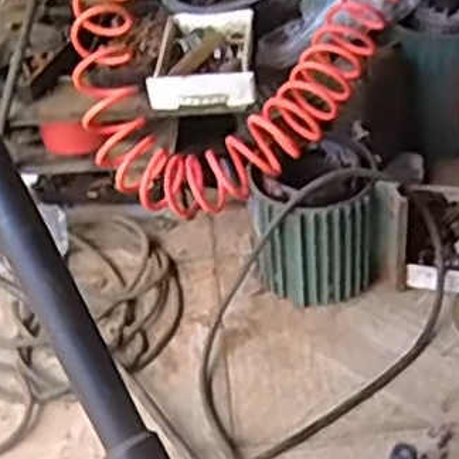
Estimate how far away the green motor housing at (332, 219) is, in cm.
111.6
